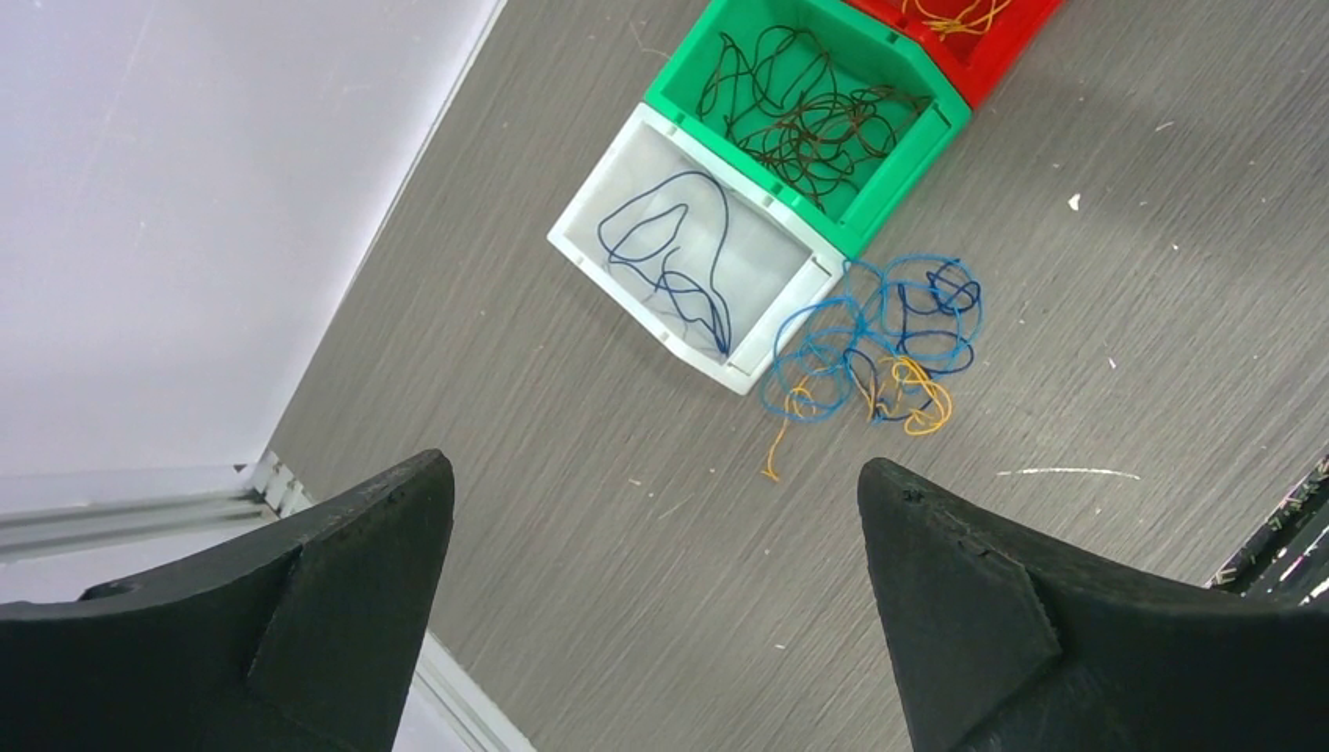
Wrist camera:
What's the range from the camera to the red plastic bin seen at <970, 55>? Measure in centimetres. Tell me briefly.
The depth of the red plastic bin seen at <970, 55> is 42.3 centimetres.
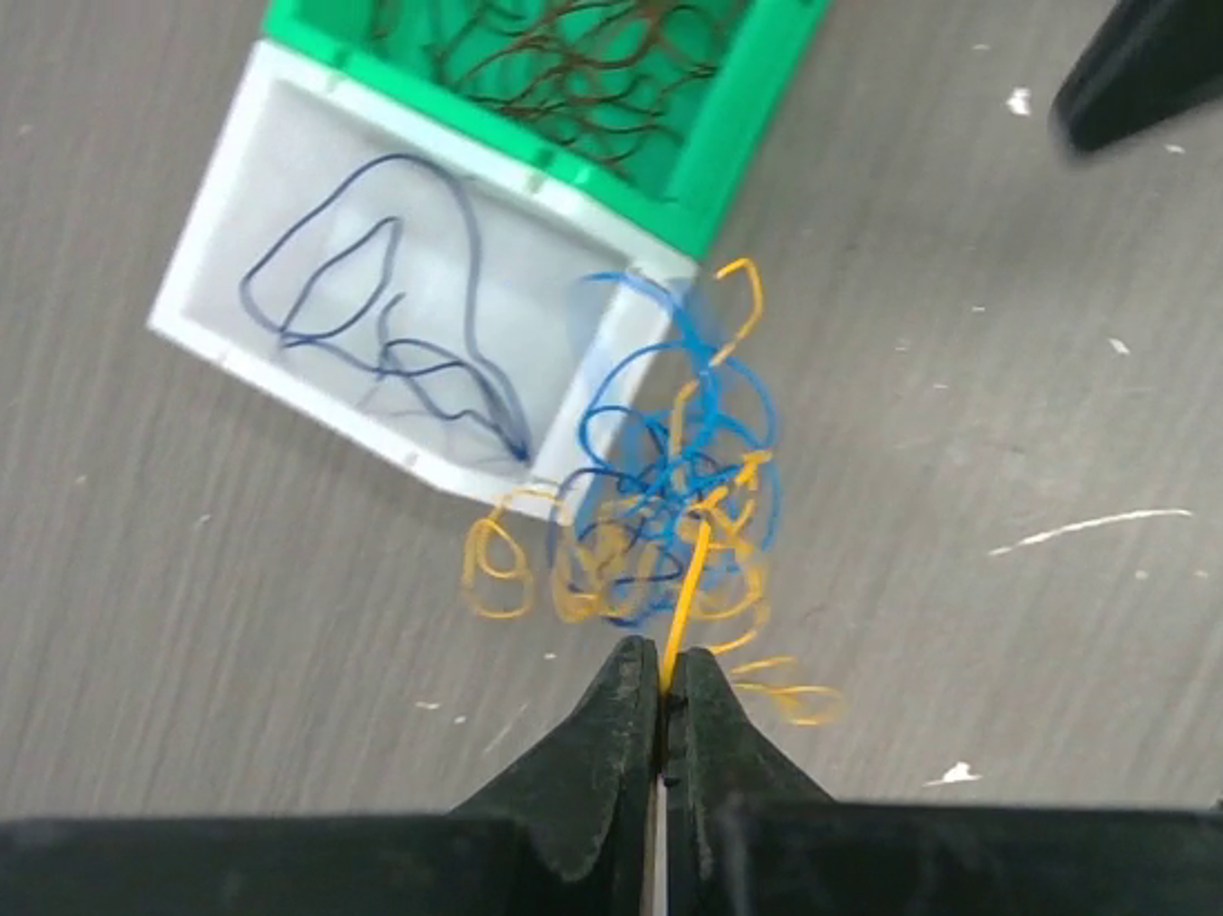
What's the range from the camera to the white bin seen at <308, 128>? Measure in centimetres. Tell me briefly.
The depth of the white bin seen at <308, 128> is 38.4 centimetres.
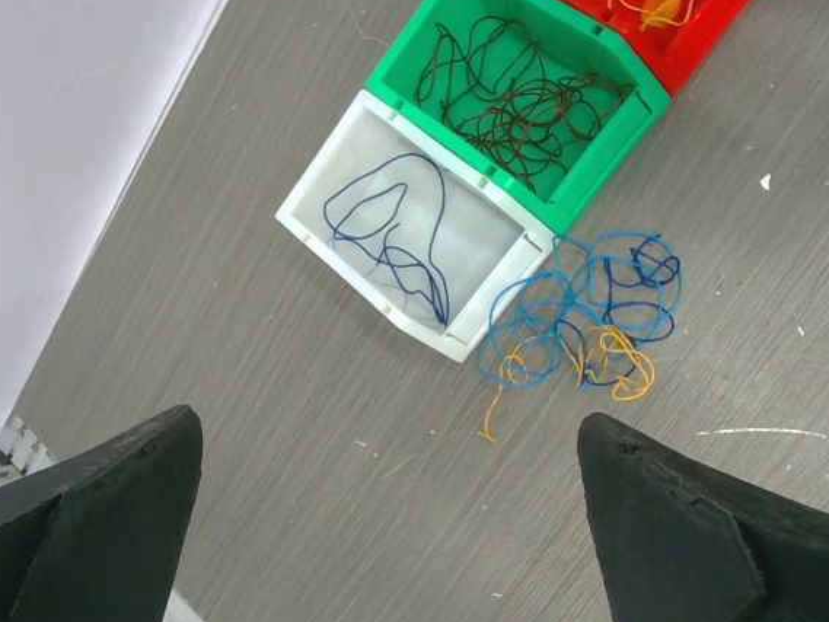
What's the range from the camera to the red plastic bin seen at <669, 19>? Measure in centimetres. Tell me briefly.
The depth of the red plastic bin seen at <669, 19> is 42.5 centimetres.
